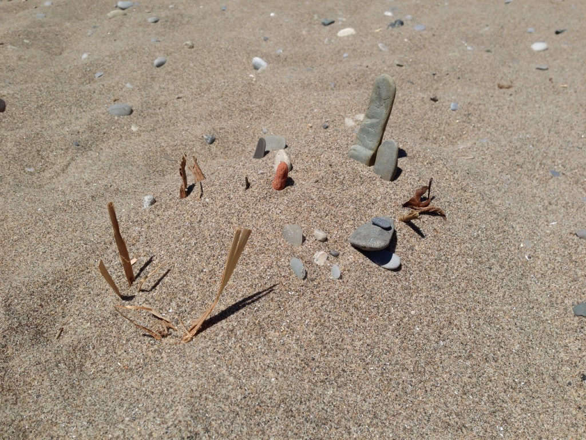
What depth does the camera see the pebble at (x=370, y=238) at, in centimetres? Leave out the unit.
65.2
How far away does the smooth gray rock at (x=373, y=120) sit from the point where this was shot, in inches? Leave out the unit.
29.8
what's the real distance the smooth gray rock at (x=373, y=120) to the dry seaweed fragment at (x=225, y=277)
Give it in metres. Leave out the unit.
0.311
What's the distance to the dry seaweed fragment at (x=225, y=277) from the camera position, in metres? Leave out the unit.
0.584
